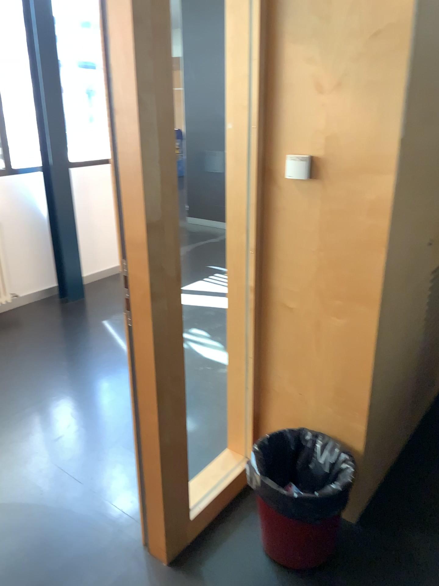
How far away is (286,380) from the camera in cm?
197

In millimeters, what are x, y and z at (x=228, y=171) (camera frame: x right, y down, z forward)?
(38, -429, 1823)

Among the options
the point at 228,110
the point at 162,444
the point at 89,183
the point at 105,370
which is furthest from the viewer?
the point at 89,183

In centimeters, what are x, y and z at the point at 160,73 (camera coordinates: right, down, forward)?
(-15, -56, 127)

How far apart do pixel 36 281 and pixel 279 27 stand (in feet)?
10.7

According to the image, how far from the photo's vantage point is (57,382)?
2947 millimetres

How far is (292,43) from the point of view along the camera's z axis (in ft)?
5.10

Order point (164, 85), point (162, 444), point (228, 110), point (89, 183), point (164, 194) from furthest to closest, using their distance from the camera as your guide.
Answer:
point (89, 183) → point (228, 110) → point (162, 444) → point (164, 194) → point (164, 85)

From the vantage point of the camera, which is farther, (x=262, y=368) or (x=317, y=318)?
(x=262, y=368)

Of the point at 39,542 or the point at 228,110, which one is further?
the point at 39,542

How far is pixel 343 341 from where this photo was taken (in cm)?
176

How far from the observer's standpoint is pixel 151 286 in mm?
1479

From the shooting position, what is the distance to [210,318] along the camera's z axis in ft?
6.72

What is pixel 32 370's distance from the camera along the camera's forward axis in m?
3.08

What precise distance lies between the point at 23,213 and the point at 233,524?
120 inches

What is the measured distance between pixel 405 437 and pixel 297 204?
1382 mm

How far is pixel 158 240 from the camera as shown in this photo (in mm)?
1435

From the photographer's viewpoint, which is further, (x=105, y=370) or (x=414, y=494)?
(x=105, y=370)

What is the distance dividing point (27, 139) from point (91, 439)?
2.52 meters

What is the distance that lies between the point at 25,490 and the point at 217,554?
2.95ft

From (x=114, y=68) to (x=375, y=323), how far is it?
115cm

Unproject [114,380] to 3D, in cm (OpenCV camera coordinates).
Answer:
(-63, 57, 296)

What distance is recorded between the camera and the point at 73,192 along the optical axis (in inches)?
170
